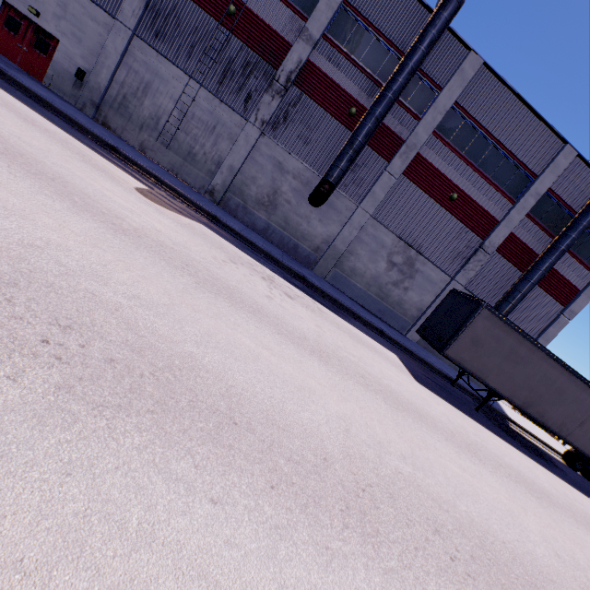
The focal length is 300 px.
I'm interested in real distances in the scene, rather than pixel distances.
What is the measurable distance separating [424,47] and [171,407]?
63.1 feet

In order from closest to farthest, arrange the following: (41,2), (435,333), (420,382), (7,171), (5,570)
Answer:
(5,570) < (7,171) < (420,382) < (435,333) < (41,2)

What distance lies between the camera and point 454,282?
19.5 meters

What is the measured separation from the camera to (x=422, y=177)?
58.8ft

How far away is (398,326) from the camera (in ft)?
67.0

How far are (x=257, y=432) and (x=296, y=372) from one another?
6.59ft

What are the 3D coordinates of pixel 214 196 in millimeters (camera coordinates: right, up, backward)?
(-4807, 5850, -17578)

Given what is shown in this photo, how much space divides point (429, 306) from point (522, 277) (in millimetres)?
5589

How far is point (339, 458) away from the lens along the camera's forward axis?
3.86m

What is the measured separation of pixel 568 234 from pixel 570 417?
10.5 meters

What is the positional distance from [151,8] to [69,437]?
70.2ft

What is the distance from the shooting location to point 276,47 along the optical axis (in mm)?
15906

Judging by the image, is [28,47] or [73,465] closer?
[73,465]

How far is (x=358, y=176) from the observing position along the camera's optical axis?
58.3ft

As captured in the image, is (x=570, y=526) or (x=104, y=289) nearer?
(x=104, y=289)

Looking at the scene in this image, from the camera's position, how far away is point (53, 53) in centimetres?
1571

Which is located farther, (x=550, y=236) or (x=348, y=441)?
(x=550, y=236)

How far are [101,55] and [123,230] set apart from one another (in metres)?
16.3

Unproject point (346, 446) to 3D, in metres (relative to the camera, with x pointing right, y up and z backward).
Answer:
(0.73, -2.16, -4.20)

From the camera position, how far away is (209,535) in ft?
6.89

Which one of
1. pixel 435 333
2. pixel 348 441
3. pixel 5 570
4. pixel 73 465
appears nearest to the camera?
pixel 5 570

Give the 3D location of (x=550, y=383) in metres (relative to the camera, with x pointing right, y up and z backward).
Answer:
(11.42, -3.97, -13.16)

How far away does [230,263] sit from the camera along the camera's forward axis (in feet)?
29.7
